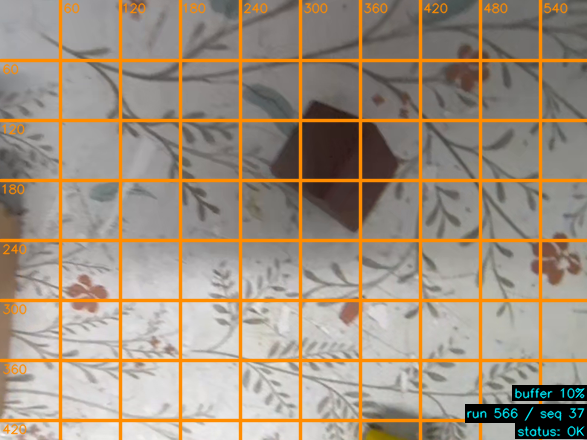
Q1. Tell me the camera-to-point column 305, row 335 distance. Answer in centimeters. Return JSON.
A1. {"result_cm": 19.5}

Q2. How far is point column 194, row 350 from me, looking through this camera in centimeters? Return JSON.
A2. {"result_cm": 18.8}

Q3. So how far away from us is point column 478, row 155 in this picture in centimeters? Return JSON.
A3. {"result_cm": 20.6}

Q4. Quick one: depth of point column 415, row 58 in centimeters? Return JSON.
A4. {"result_cm": 20.1}

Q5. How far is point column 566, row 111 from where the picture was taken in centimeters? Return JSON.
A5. {"result_cm": 21.1}

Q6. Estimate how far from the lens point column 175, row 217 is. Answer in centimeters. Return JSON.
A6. {"result_cm": 18.6}

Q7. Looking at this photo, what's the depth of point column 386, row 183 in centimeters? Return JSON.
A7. {"result_cm": 19.8}

